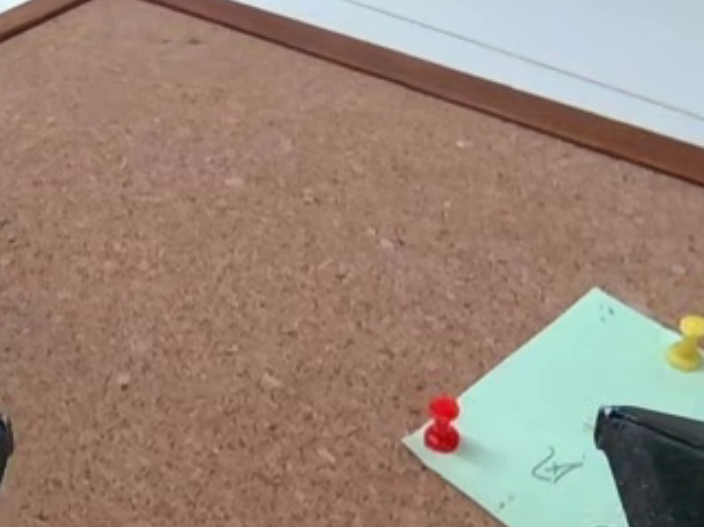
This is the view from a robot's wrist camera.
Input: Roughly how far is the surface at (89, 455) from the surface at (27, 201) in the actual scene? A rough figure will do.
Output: 0.10 meters
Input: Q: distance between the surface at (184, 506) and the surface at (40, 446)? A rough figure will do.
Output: 0.04 meters
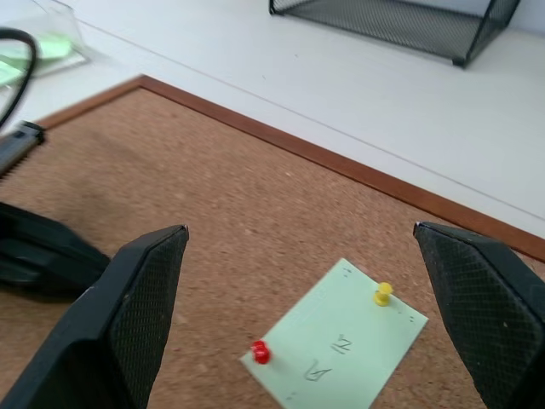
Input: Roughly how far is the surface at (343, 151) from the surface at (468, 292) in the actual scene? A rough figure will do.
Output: 0.21 meters
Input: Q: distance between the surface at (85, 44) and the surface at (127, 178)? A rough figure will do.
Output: 0.30 meters
